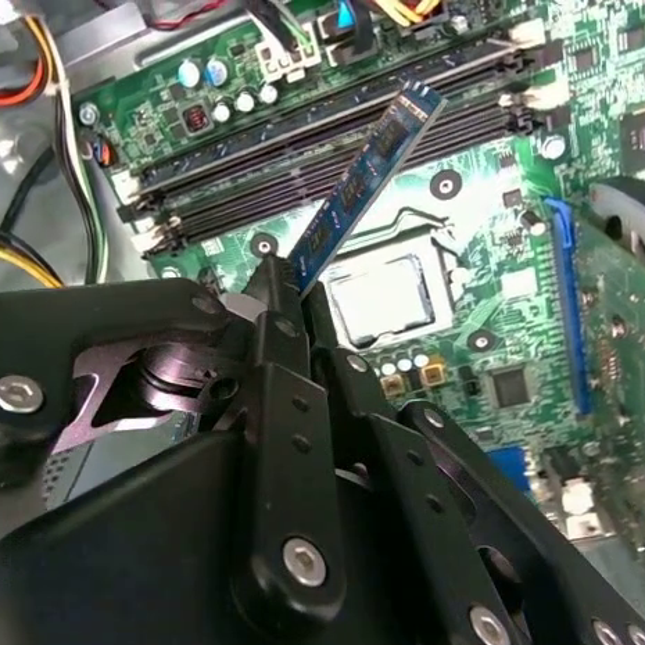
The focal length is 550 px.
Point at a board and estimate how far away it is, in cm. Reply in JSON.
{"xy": [483, 276], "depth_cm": 22.9}
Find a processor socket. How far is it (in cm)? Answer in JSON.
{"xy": [380, 298], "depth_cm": 23.3}
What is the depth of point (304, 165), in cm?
20.8
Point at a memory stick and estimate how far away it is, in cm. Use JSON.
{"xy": [366, 174], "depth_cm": 14.4}
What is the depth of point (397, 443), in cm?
9.8
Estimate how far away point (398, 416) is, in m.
0.12
